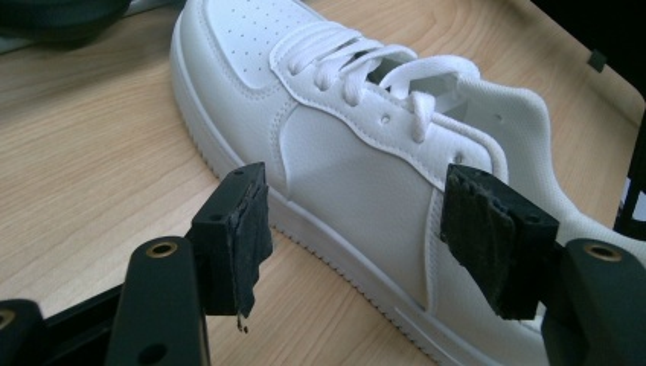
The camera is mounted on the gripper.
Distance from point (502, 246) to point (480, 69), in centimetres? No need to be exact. Roughly 31 cm.
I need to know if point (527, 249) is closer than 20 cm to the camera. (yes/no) Yes.
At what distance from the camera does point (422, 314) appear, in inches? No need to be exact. Roughly 6 in.
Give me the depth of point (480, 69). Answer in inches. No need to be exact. Roughly 13 in.
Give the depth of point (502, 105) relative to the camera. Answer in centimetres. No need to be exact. Roughly 14 cm.
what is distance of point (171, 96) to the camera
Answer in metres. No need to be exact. Roughly 0.20 m.
